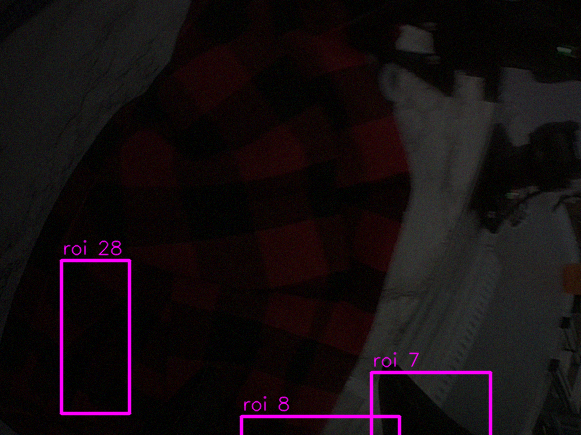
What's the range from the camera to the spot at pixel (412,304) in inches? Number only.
11.5
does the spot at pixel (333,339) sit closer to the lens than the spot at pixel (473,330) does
Yes
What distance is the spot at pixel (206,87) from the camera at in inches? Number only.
7.3
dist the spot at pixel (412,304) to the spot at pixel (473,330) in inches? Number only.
5.3
